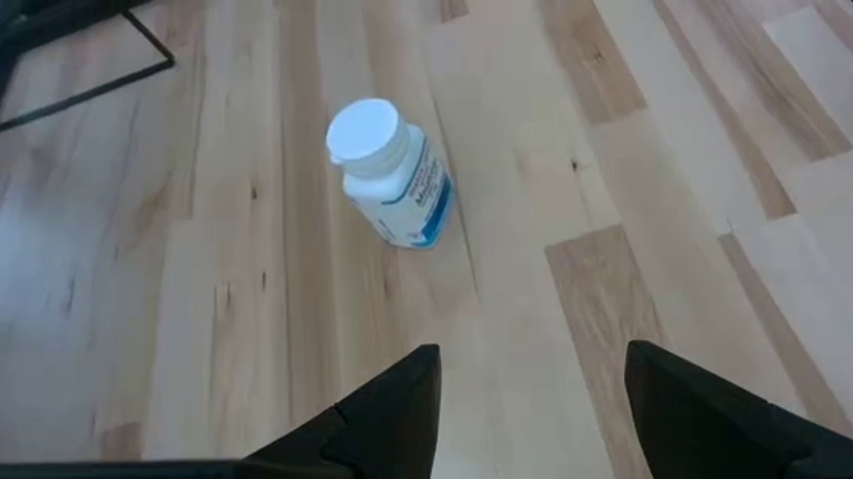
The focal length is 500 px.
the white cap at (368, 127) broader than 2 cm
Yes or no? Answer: yes
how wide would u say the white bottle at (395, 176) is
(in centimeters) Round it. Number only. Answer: 5
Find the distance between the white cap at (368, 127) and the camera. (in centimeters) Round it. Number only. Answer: 24
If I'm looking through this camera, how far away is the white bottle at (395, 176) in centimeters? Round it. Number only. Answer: 25
